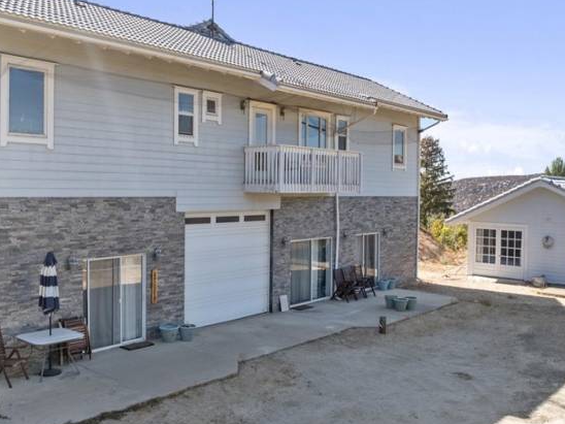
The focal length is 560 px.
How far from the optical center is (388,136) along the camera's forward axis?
63.0 ft

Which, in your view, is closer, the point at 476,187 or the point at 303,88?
the point at 303,88

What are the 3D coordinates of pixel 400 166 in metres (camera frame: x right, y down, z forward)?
(4.28, -1.65, 20.01)

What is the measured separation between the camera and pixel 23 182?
9.82 meters

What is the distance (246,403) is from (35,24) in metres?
7.05

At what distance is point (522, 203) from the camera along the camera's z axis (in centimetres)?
2151

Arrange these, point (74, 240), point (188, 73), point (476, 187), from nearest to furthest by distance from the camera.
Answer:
point (74, 240) → point (188, 73) → point (476, 187)

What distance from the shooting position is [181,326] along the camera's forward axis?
12330 mm

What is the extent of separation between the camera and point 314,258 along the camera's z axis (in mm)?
16947

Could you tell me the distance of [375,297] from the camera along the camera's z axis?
17.9 meters

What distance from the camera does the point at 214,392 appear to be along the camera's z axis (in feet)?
30.4

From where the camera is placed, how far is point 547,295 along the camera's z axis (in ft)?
62.5

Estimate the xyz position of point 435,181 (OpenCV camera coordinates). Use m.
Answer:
(10.86, -2.20, 39.13)

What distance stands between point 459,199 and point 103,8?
1802 inches

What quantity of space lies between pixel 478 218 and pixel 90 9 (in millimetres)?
16475

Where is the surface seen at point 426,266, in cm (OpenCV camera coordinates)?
(705, 267, 2714)

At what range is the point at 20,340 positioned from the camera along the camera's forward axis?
9.71 meters

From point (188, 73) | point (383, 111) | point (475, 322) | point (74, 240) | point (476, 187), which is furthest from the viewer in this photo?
point (476, 187)

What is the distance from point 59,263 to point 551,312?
13.7 meters

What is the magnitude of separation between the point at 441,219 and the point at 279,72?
2508cm

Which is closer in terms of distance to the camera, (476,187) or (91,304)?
(91,304)

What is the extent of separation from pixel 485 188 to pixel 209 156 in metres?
50.4

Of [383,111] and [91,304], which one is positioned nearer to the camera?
[91,304]
